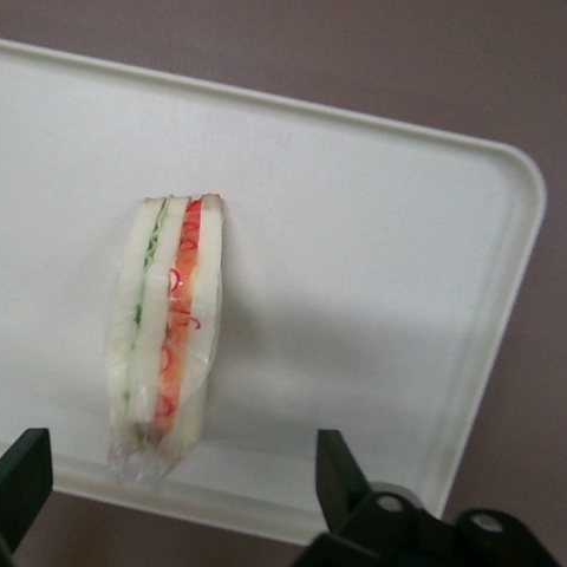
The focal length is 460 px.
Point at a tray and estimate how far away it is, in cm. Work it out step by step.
Position in the image: (373, 236)
Edges: (136, 508), (225, 86)
Apparent span = sqrt((225 - 136)^2 + (508 - 86)^2) = 431 px
Actual span: about 27.3 cm
Depth = focal length * actual span / apparent span = 460 * 27.3 / 431 = 29.1 cm
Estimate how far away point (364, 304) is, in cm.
27.5
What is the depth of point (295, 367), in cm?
28.5
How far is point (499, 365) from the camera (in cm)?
27.7
